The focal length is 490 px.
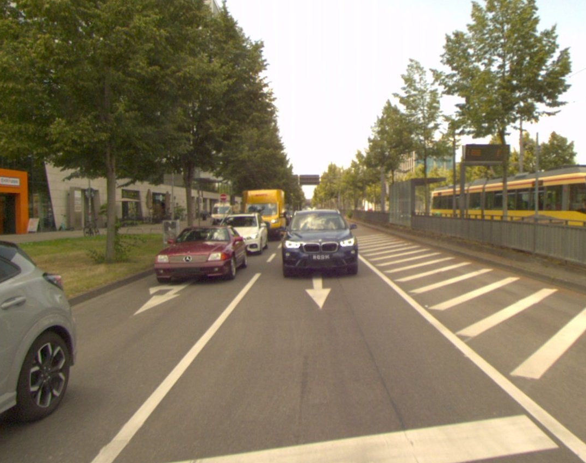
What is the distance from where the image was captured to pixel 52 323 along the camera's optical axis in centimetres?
435

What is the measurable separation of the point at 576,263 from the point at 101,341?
8.81 meters

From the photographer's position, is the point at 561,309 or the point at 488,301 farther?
the point at 488,301

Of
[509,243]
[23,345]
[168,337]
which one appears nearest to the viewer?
[23,345]

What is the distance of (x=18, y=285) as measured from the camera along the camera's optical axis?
13.6 ft

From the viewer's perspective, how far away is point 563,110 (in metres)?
13.3

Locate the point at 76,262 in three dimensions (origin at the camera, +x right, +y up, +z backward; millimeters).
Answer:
(-6757, -977, -16214)

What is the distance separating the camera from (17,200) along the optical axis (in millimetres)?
33068

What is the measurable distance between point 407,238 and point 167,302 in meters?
15.9

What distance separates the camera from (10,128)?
43.2 feet

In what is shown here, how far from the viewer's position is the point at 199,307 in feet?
30.0

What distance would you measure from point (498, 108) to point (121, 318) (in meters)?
11.3

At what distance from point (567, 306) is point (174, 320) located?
6.46 metres

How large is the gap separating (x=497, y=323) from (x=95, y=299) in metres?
7.66

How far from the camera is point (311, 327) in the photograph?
7.22m

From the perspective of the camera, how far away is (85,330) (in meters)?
7.94

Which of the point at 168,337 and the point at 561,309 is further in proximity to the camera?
the point at 561,309

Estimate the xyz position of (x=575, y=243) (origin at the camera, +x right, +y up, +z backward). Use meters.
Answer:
(5.75, -0.24, -9.59)

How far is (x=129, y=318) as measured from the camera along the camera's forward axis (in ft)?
28.3

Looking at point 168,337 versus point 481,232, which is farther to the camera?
point 481,232

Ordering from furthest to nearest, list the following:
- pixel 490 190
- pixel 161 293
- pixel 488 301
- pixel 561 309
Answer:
pixel 490 190 > pixel 161 293 > pixel 488 301 > pixel 561 309

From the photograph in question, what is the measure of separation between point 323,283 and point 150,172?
647 inches

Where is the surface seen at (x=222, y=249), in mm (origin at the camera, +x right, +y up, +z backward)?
(-1670, -436, -12228)
